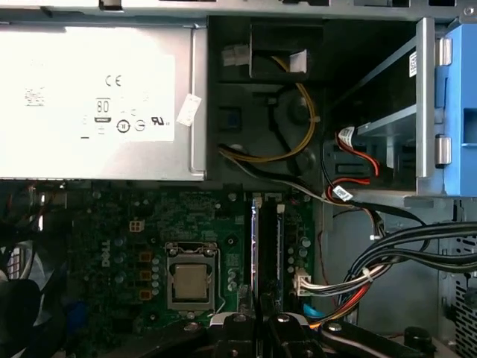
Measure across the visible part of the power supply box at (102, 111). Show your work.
Physical size ≈ 7.5 cm
Edges: (102, 178), (103, 25)
Apparent size = √((103 − 102)² + (178 − 25)²) = 153 px
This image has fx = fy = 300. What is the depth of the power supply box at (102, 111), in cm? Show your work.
Distance = focal length × physical size / apparent size = 300 × 7.5 / 153 = 14.7 cm
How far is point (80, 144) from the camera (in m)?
0.145
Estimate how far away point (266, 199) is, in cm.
28.5
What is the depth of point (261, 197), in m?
0.285
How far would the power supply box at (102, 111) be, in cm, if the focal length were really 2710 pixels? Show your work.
Distance = focal length × physical size / apparent size = 2710 × 7.5 / 153 = 132.8 cm
